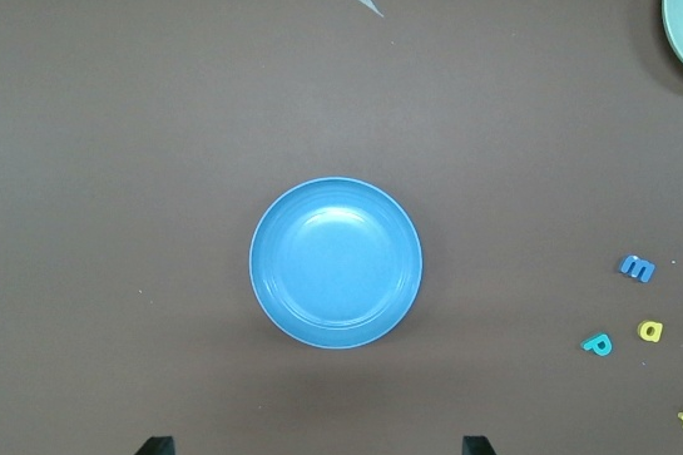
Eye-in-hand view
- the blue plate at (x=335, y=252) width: 0.20 m
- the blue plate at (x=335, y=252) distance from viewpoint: 0.57 m
